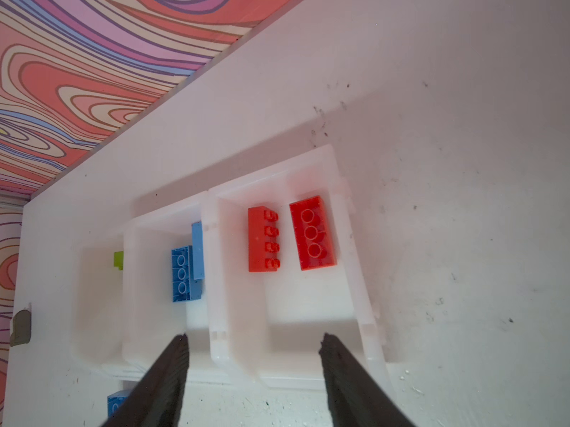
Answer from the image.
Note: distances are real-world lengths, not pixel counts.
Query: Measure the straight-line distance from point x=526, y=63 to point x=76, y=158.
Result: 76.5 cm
Query: Tell me how far into the scene point x=526, y=63 sits, measured from the camera.
Result: 22.5 cm
Query: Hey, which is nearer the camera, point x=466, y=140 or point x=179, y=172?
Result: point x=466, y=140
Query: Give me the range from the camera to point x=76, y=158.
Result: 52.1 cm
Query: Is the gap between the camera and point x=439, y=182 smaller than 42 cm? Yes or no?
Result: yes
